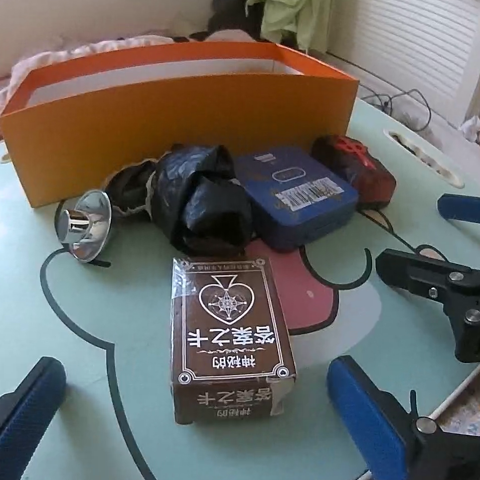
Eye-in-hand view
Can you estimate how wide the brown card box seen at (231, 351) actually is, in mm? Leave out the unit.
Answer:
37
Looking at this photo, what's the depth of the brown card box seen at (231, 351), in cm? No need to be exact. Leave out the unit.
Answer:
9
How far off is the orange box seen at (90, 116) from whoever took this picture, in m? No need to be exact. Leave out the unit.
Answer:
0.15
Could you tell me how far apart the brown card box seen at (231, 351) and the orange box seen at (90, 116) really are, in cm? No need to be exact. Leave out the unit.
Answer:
14
